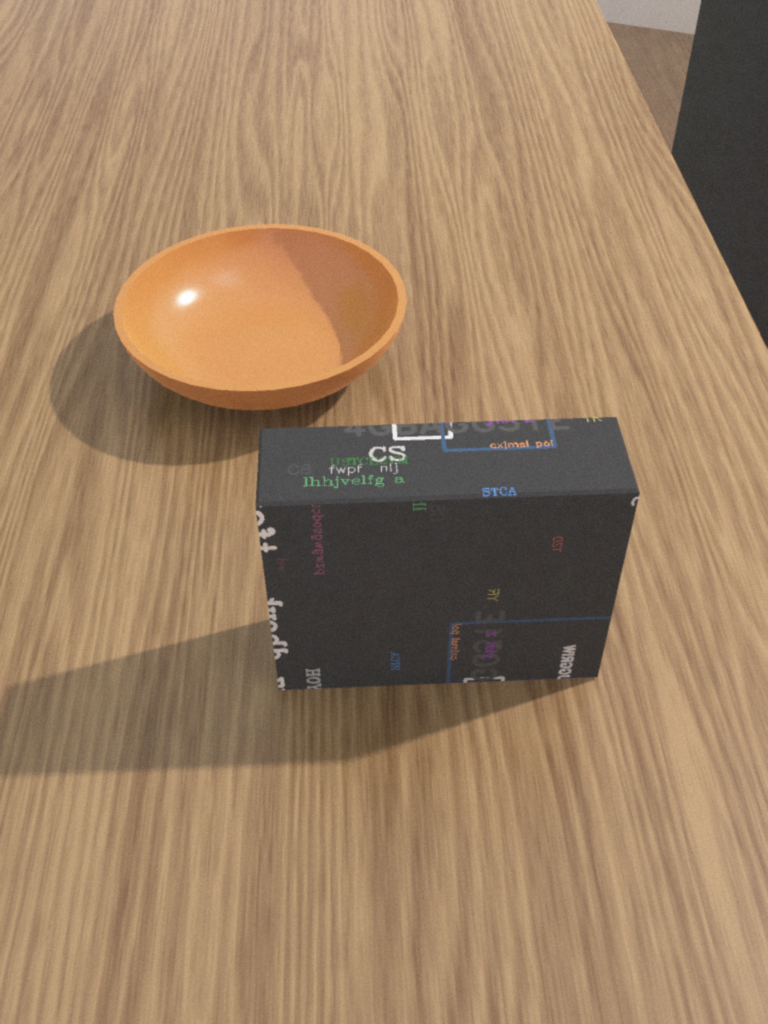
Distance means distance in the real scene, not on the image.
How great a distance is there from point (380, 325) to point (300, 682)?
0.16 metres

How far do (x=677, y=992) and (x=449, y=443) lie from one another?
0.449 ft

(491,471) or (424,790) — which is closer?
(491,471)

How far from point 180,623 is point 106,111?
0.35 m

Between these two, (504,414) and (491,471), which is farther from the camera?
(504,414)

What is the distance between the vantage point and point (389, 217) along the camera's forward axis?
483 mm

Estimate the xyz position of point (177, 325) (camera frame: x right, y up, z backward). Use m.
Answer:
(-0.080, 0.072, -0.412)

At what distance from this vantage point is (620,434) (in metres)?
0.26

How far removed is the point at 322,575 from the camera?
26.6 centimetres

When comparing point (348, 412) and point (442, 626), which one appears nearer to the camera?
point (442, 626)

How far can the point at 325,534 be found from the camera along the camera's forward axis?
0.26 meters

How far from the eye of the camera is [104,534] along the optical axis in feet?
1.13

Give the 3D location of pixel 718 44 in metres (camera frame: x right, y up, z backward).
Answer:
(0.447, 0.624, -1.427)

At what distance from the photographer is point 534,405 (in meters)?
0.39

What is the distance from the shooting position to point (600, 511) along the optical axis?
25.5 cm

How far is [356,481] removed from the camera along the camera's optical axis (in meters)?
0.25

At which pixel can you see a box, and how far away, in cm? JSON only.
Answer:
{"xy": [442, 549], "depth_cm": 26.2}

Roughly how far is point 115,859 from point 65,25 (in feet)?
1.80
